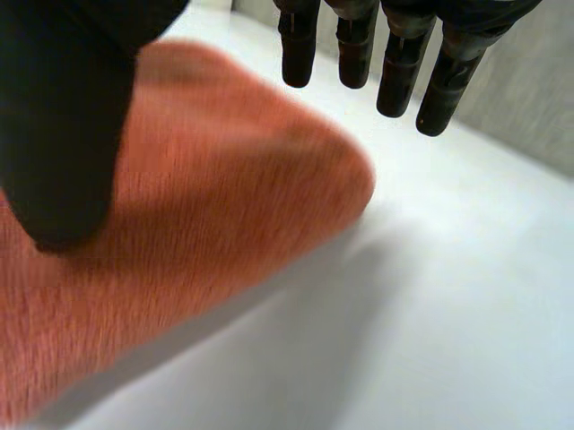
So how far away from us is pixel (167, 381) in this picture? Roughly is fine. 126 mm
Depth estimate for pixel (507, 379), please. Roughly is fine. 165 mm
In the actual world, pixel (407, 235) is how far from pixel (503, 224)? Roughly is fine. 118 mm
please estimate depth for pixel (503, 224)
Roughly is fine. 299 mm
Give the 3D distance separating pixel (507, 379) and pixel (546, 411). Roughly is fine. 18 mm
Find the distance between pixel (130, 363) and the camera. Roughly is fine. 128 mm
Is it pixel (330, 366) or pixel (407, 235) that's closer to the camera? pixel (330, 366)
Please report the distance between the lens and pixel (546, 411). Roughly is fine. 157 mm
